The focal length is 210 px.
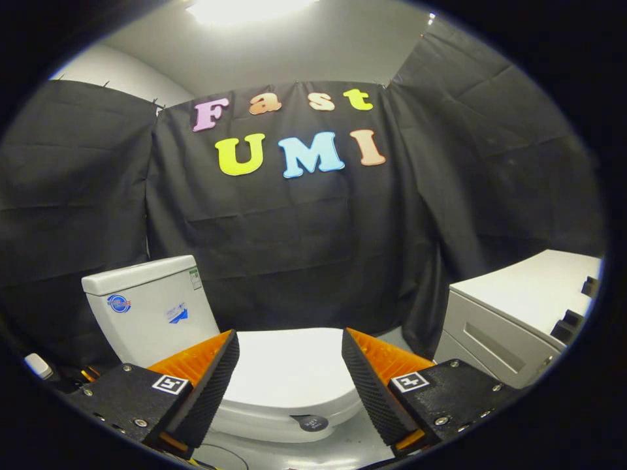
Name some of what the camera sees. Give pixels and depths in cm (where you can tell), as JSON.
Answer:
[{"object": "white cabinet", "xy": [513, 313]}, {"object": "white tank", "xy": [151, 310], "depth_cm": 34.5}]

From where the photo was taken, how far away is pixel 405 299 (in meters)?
1.185

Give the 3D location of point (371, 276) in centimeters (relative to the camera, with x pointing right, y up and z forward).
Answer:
(34.0, -27.0, 118.2)

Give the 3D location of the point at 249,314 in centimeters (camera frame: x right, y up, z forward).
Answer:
(-36.1, -52.3, 110.1)

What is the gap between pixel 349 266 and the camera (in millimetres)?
1168

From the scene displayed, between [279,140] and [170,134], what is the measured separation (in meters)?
0.809

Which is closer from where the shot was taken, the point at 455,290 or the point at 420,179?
the point at 455,290

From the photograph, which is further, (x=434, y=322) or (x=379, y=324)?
(x=379, y=324)

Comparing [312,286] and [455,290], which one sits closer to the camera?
[455,290]

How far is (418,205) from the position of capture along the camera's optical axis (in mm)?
1112

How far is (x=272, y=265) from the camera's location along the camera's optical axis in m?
1.128

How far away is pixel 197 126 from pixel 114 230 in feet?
3.230

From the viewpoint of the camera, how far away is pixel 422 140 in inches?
39.62

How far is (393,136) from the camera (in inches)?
47.05

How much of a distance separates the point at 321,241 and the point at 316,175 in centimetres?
43.7

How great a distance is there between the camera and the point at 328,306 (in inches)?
45.17

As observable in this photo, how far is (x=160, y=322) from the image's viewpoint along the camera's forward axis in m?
0.358

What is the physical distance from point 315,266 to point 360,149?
86.0 centimetres
